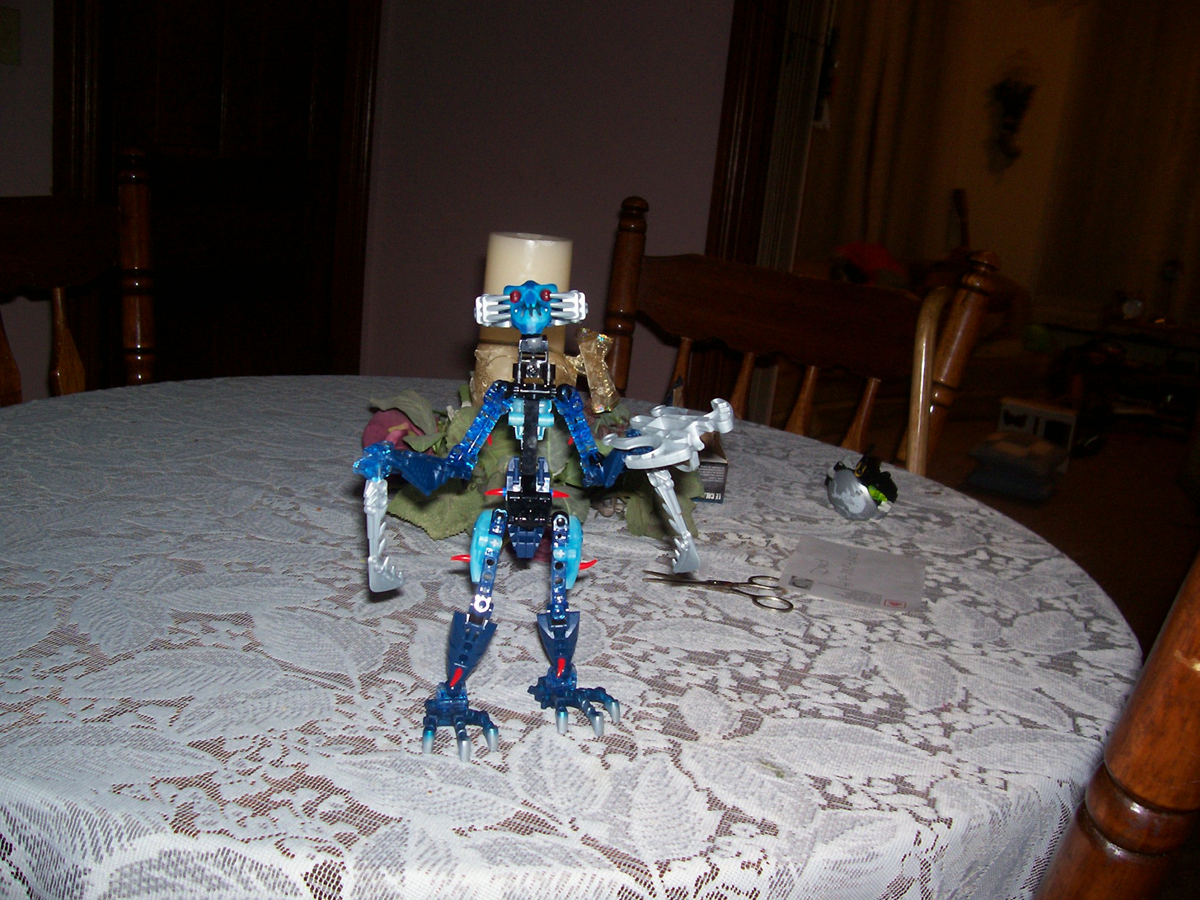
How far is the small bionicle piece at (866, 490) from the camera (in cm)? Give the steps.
Opposite edges: (826, 486), (897, 486)
True size ≈ 6.7 cm
Size in the image = 897 − 826 = 71 px
Focal length ≈ 1180 px
Depth = focal length × true size / size in the image = 1180 × 6.7 / 71 = 111.4 cm
